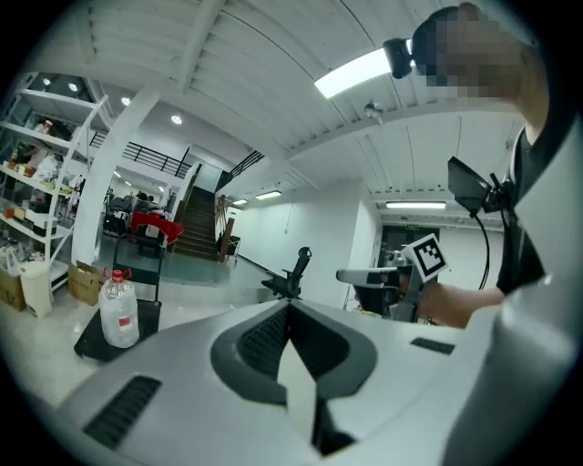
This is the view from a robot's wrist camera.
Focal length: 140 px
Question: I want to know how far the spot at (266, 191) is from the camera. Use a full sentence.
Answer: In camera coordinates, the spot at (266, 191) has a depth of 15.4 ft.

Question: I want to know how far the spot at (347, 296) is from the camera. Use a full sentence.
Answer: In camera coordinates, the spot at (347, 296) has a depth of 7.4 ft.

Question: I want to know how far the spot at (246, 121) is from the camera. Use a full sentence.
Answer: In camera coordinates, the spot at (246, 121) has a depth of 5.8 ft.

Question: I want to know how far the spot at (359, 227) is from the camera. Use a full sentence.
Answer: In camera coordinates, the spot at (359, 227) has a depth of 8.4 ft.

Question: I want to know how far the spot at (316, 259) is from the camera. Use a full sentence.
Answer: In camera coordinates, the spot at (316, 259) has a depth of 9.5 ft.

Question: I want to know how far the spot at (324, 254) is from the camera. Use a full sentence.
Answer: In camera coordinates, the spot at (324, 254) has a depth of 9.1 ft.

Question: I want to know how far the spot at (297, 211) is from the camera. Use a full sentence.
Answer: From the lens, the spot at (297, 211) is about 12.2 ft away.

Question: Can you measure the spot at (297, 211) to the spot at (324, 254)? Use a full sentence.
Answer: Between the spot at (297, 211) and the spot at (324, 254), the distance is 4.9 ft.

